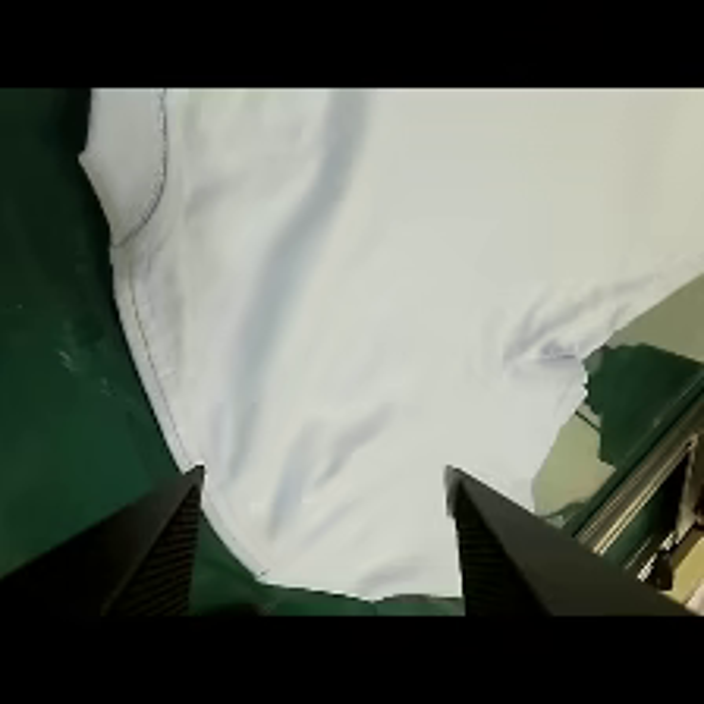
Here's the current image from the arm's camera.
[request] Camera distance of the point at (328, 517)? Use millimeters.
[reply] 344
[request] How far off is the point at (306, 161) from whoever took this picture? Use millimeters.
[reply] 261
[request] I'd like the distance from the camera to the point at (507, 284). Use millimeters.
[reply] 386
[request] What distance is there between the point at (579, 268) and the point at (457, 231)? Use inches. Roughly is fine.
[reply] 5
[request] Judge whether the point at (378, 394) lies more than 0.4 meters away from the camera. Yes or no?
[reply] no
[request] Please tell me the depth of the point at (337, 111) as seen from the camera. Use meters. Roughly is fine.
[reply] 0.26
